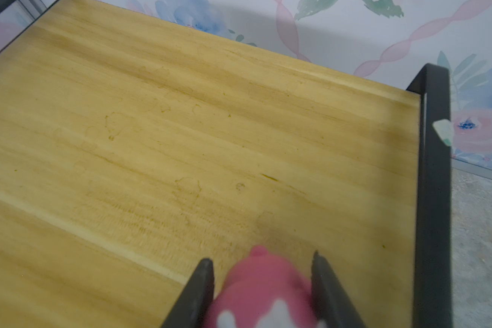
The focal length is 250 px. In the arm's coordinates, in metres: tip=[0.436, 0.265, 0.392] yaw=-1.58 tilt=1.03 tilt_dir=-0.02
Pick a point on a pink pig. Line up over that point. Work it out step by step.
Pink pig: at (261, 318)
Going straight down, the gripper lands at: (258, 271)
Offset right in the picture ≈ 0.000 m
Offset up in the picture ≈ -0.012 m
Picture right, in the arm's axes = (cos(yaw), sin(yaw)) = (cos(-1.58), sin(-1.58)) = (-0.009, -1.000)
Picture up, in the arm's axes = (-sin(yaw), cos(yaw)) = (1.000, -0.009)
Move = offset right · picture right + offset up · picture up = 0.000 · (-0.009, -1.000) + (-0.012) · (1.000, -0.009) = (-0.012, 0.000) m
New position = tip + move = (0.436, 0.265) + (-0.012, 0.000) = (0.424, 0.265) m
Length of the move = √((-0.012)² + 0.000²) = 0.012 m
Lined up to begin with (within 0.02 m)? 0.012 < 0.02, so yes
